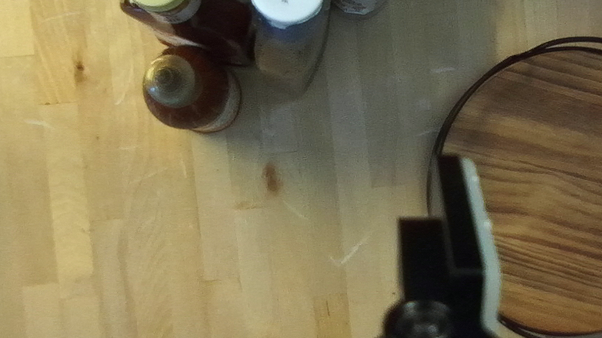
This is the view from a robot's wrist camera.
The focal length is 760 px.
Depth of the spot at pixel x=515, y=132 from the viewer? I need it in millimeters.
Somewhere near 590 mm.
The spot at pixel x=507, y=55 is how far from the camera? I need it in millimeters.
It's 616 mm away.
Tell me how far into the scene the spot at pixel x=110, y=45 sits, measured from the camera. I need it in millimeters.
About 623 mm.
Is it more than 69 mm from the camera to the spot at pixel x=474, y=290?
Yes
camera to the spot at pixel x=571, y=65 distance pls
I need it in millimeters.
Maybe 590 mm.
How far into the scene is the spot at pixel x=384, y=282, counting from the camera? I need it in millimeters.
Estimated at 618 mm.
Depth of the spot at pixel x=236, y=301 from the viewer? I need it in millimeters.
Roughly 621 mm.
